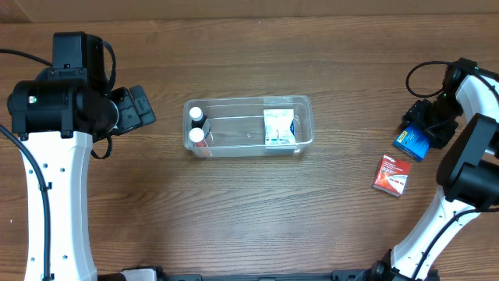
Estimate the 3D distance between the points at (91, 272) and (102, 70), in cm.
26.1
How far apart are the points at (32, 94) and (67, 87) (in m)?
0.038
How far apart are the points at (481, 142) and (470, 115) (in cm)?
10.9
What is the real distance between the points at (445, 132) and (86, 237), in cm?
79.9
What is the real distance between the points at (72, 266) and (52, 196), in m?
0.077
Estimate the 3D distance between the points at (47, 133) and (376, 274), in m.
0.630
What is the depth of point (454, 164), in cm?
55.0
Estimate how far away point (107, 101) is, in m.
0.516
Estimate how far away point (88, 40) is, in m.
0.470
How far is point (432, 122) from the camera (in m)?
0.834
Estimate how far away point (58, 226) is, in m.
0.376
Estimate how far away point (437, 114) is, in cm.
81.4
